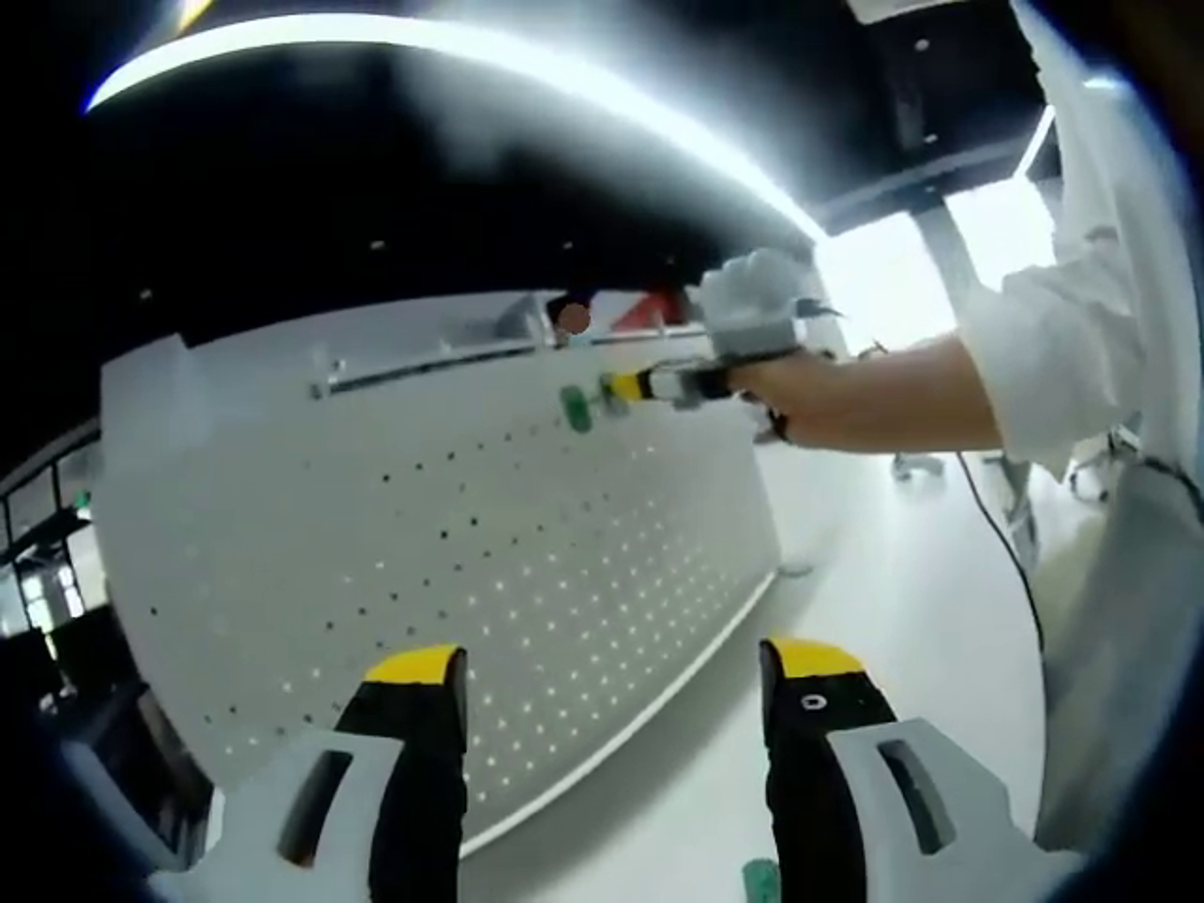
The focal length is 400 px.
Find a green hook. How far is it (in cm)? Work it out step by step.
Location: (576, 411)
Opposite edges: (569, 387), (584, 431)
Apparent size = √((584 - 569)² + (431 - 387)²) = 46 px
Physical size ≈ 4.3 cm
Distance = focal length × physical size / apparent size = 400 × 4.3 / 46 = 37.4 cm
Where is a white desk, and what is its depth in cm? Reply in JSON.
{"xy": [887, 602], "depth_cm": 36.2}
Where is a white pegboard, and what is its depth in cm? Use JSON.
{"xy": [471, 548], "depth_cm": 27.5}
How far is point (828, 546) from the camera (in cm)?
56.9
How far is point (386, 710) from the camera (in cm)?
6.1
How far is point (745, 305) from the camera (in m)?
0.251
